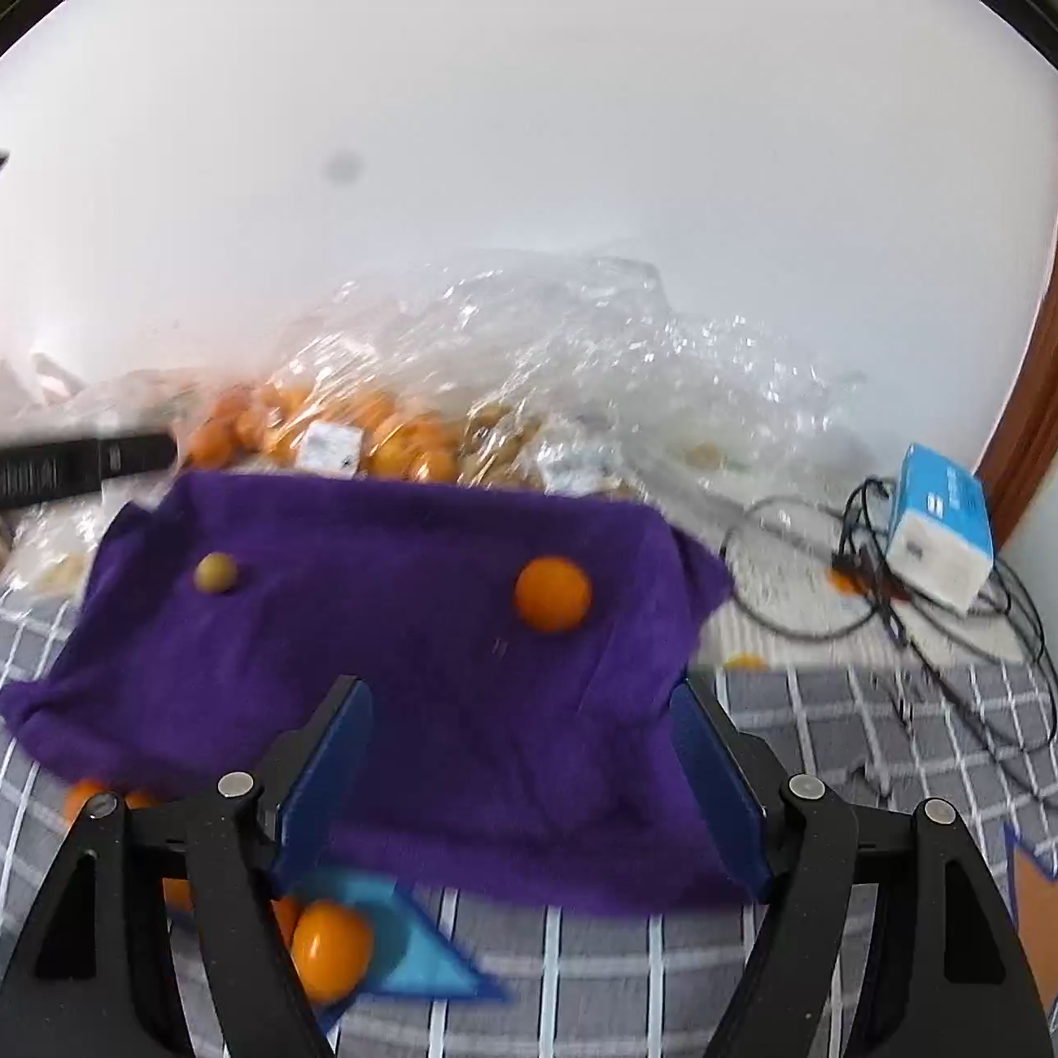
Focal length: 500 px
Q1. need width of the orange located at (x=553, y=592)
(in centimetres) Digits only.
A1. 3.9

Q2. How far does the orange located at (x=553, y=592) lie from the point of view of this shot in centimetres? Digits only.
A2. 25.0

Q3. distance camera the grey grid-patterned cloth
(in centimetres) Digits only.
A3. 22.2

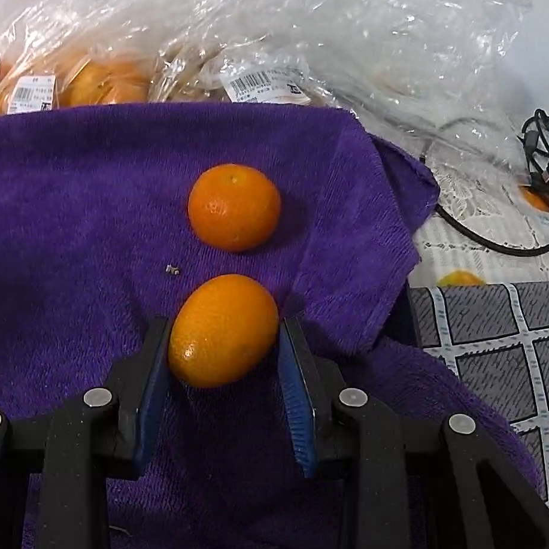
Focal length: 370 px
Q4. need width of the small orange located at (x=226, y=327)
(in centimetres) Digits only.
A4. 2.9

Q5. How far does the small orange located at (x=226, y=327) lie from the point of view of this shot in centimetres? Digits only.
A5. 10.3

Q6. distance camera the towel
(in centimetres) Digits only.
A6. 15.5

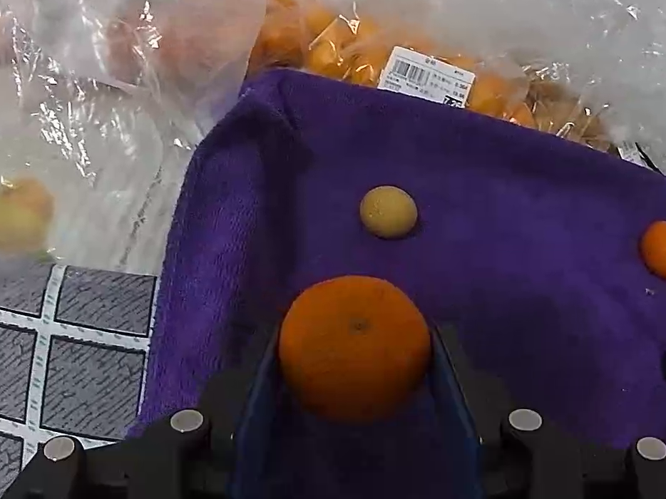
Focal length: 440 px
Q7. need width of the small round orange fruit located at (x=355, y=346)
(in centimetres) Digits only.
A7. 3.8

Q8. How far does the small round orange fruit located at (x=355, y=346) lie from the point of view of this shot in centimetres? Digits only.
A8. 10.2

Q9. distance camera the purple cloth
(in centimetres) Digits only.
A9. 21.9

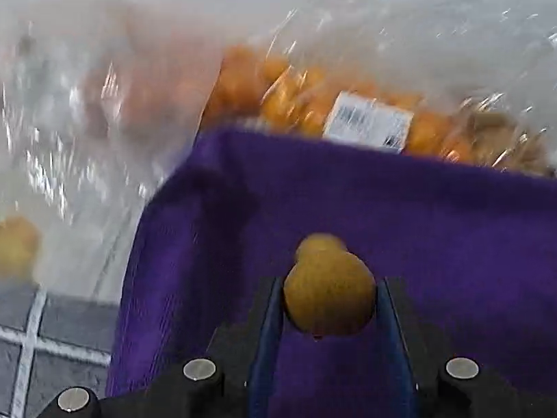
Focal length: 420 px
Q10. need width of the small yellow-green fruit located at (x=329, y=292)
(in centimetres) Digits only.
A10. 2.5

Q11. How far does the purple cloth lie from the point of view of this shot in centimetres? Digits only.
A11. 25.6

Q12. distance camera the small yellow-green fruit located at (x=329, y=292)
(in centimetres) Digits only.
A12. 11.2

